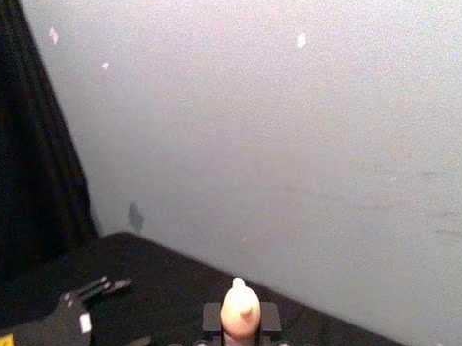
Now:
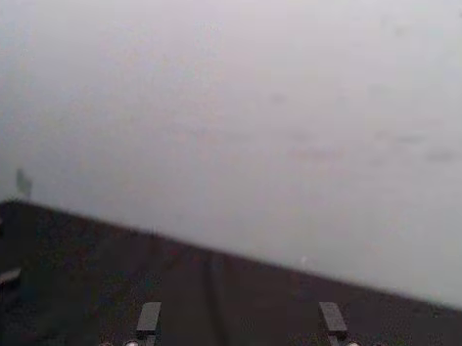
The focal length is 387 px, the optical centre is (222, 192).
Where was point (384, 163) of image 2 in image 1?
out of view
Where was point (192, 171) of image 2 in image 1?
[313, 231]
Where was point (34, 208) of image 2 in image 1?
[144, 243]
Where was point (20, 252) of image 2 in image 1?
[134, 291]
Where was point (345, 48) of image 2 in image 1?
out of view
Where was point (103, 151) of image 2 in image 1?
[218, 199]
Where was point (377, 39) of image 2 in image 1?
out of view
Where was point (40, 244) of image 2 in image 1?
[152, 285]
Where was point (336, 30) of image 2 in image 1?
out of view
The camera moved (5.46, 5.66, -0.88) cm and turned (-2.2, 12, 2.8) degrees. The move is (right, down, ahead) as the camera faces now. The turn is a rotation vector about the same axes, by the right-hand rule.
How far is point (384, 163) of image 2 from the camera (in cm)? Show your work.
Same point in image 1: out of view, so can't triangulate
Estimated depth ≈ 38.0 cm
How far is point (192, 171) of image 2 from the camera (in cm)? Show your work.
Same point in image 1: (313, 231)
Lens distortion: small
Without the rotation = (313, 231) rotated by (2.2, -12, -2.8) degrees = (232, 213)
Disparity in y = 213 - 171 = 42 px
Pixels from centre = 213 - 192 = 21 px
Depth = (focal length · move down - pixels from centre · move ahead) / disparity = (387 · 5.66 - 21 · (-0.88)) / 42 = (2190.42 - (-18.48)) / 42 = 2208.9 / 42 = 52.6 cm
